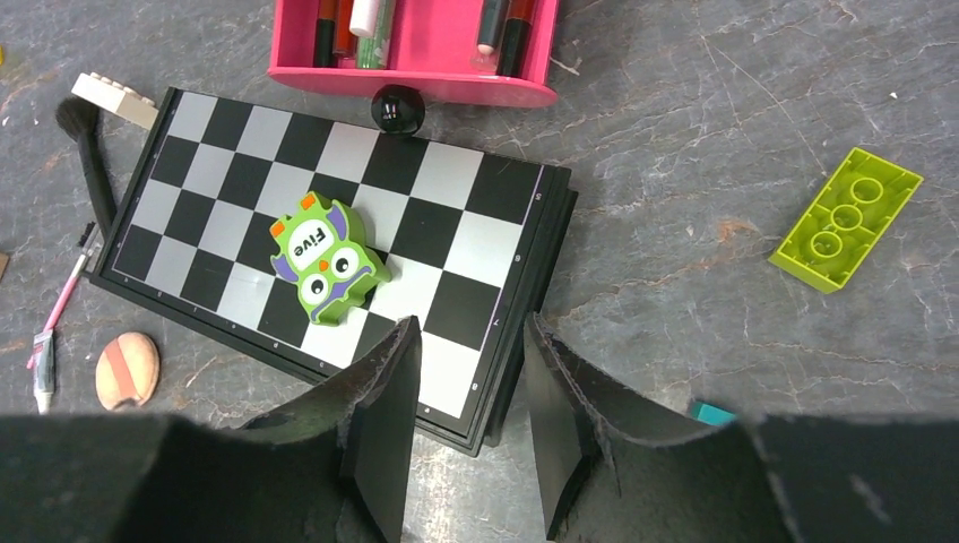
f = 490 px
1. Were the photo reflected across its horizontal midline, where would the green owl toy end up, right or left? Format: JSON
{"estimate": "left"}
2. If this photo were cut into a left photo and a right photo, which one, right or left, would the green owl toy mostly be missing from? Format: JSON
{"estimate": "right"}
